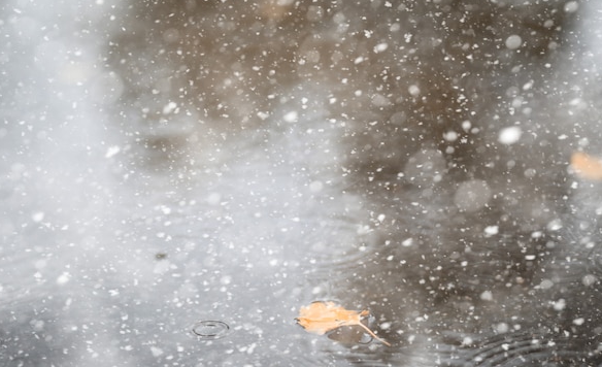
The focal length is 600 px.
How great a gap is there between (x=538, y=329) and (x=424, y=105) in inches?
45.3

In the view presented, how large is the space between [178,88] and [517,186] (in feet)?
5.54

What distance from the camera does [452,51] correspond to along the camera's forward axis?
3.08 m

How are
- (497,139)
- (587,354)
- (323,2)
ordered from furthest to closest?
(323,2), (497,139), (587,354)

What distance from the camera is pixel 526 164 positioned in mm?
2749

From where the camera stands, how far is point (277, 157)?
2.83 metres

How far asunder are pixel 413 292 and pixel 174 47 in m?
1.77

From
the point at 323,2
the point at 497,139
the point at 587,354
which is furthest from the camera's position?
the point at 323,2

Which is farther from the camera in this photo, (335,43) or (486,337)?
(335,43)

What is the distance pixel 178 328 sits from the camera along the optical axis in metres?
2.36

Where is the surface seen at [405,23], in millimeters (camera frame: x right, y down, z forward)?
(550, -843, 3190)

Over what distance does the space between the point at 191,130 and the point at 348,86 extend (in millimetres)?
811

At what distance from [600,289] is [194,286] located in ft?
5.35

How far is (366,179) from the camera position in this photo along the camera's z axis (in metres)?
2.75

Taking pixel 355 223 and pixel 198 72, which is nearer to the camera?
pixel 355 223

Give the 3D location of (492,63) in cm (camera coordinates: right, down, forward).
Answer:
(96, -60, 304)

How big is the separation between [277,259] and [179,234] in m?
0.44

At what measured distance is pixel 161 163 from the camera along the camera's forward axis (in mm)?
2838

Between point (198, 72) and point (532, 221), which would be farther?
point (198, 72)

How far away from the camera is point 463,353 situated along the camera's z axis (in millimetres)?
2278

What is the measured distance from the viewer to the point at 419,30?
316cm

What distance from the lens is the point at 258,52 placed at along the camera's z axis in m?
3.15

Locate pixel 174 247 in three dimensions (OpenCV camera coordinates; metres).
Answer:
(-0.54, 0.27, 2.57)
